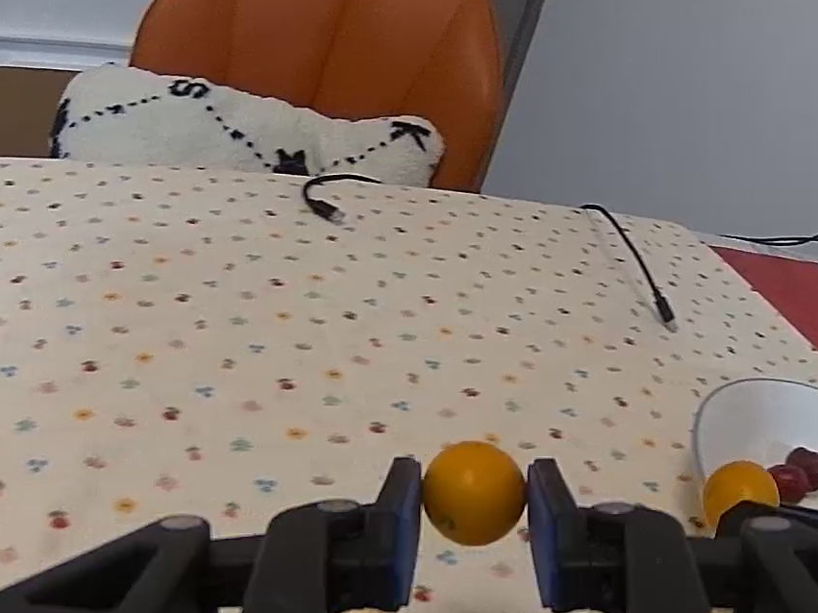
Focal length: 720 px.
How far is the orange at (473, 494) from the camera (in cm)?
15.2
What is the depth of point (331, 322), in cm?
36.5
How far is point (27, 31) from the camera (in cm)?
130.5
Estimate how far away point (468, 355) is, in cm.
37.8
